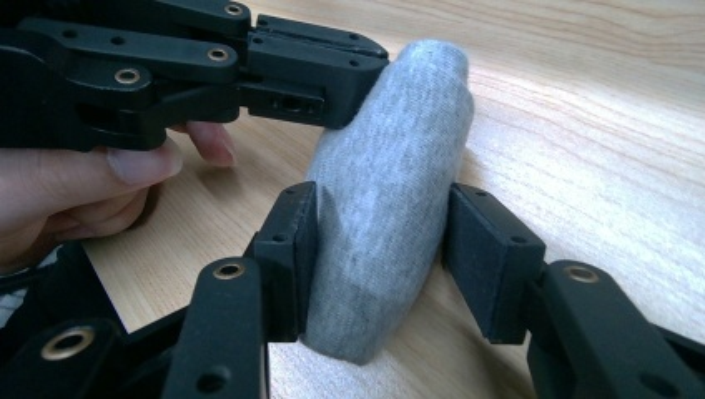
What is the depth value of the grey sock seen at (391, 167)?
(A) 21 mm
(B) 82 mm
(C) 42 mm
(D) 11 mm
(B)
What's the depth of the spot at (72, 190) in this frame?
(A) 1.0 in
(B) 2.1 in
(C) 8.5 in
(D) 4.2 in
(D)
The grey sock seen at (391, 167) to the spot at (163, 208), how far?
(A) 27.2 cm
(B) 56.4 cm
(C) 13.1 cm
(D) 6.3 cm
(C)
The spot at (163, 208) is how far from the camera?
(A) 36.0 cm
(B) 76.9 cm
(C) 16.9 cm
(C)
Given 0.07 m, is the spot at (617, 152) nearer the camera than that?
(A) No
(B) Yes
(A)
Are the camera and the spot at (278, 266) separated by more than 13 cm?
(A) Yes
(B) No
(B)
